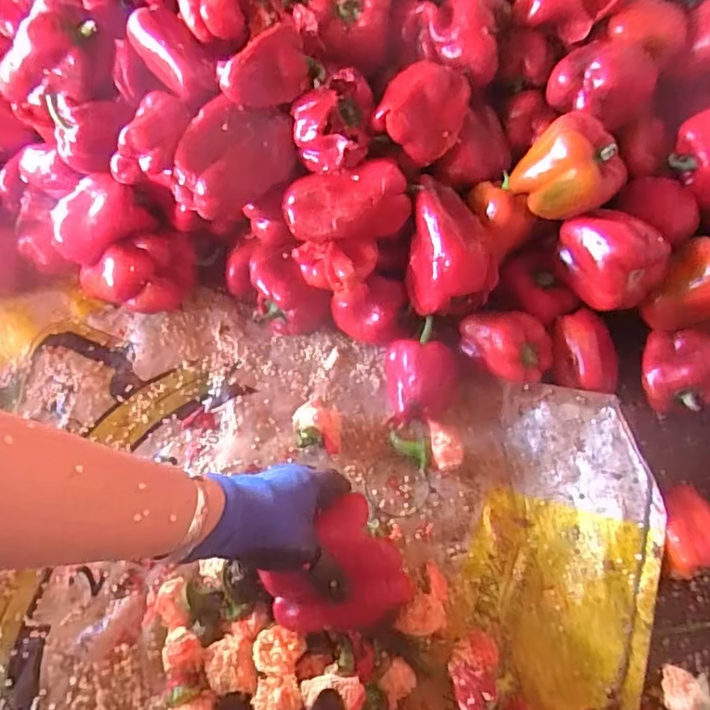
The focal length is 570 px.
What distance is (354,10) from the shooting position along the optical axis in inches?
23.36

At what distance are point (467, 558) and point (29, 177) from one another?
62.3 cm

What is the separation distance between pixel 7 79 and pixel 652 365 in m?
0.755

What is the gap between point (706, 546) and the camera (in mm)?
465

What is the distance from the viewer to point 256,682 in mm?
444

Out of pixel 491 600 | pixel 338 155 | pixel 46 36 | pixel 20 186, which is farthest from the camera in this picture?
pixel 20 186

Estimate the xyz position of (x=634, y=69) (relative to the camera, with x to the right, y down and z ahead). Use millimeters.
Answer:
(275, -282, 564)

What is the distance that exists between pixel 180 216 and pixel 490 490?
0.437 meters

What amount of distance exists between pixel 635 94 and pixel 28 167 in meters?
0.654

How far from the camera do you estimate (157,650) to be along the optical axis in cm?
48.7

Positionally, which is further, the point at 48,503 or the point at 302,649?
the point at 302,649

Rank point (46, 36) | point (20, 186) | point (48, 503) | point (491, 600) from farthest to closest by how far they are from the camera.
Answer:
point (20, 186)
point (46, 36)
point (491, 600)
point (48, 503)

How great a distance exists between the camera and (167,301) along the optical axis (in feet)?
2.139

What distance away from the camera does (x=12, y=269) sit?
69.3 centimetres

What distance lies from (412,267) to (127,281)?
31.3cm

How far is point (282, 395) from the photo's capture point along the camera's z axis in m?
0.612

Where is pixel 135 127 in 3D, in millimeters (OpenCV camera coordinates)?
(-204, -211, 531)

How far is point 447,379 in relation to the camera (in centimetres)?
59.1

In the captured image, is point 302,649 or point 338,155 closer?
point 302,649

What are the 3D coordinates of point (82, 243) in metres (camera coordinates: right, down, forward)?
(-0.296, -0.122, 0.620)

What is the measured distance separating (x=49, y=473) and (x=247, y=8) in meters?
0.513

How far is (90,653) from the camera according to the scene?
47.9 cm
